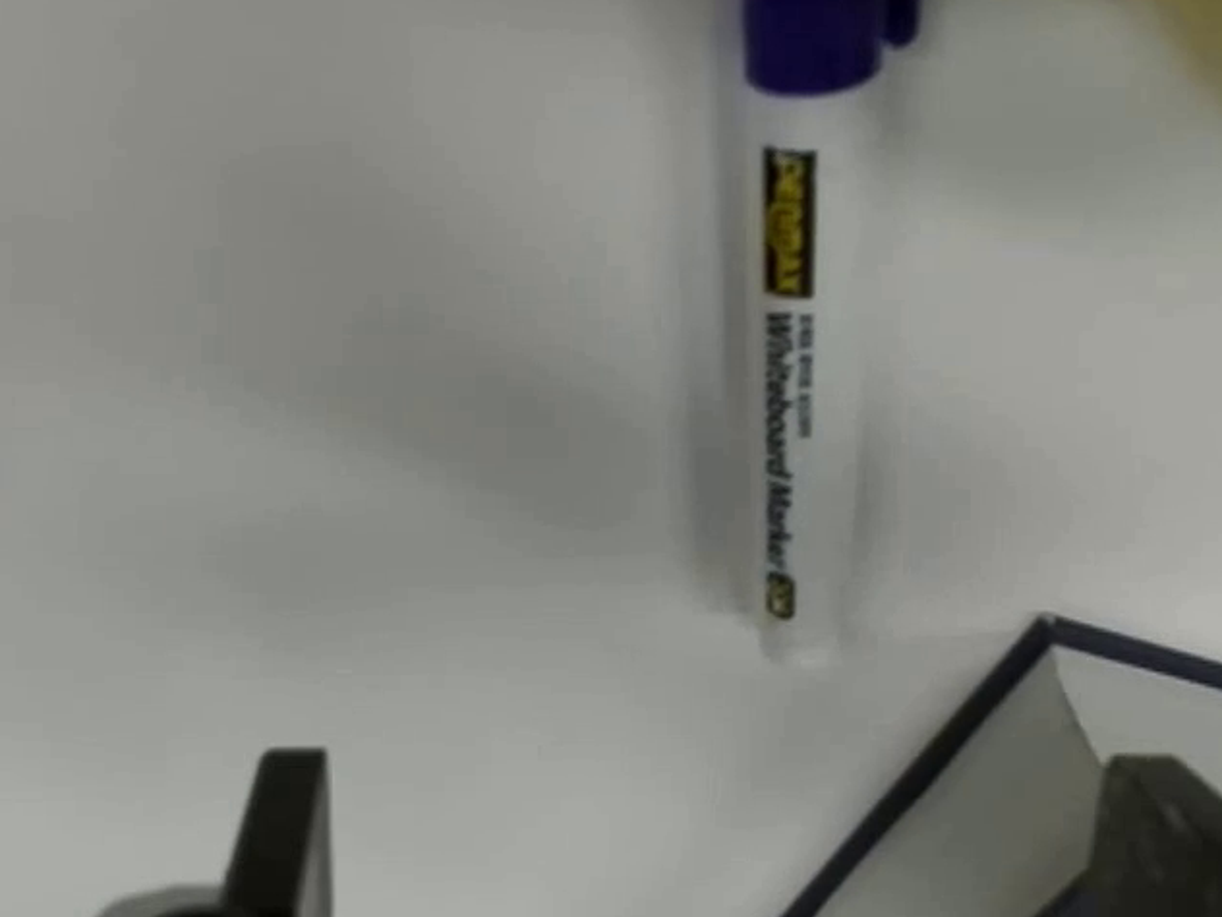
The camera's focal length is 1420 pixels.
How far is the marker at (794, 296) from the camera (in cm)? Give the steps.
Physical span ≈ 1.4 cm
Edge pixels: (747, 296), (863, 297)
Span in pixels = √((863 - 747)² + (297 - 296)²) = 116 px
Depth = focal length · physical span / span in pixels = 1420 · 1.4 / 116 = 17.1 cm
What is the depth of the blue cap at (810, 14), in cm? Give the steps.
Physical span ≈ 1.5 cm
Edge pixels: (743, 14), (884, 14)
Span in pixels = 884 - 743 = 141 px
Depth = focal length · physical span / span in pixels = 1420 · 1.5 / 141 = 15.1 cm
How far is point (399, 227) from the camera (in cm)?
18.8
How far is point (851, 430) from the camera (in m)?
0.19
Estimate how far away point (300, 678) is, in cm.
24.9
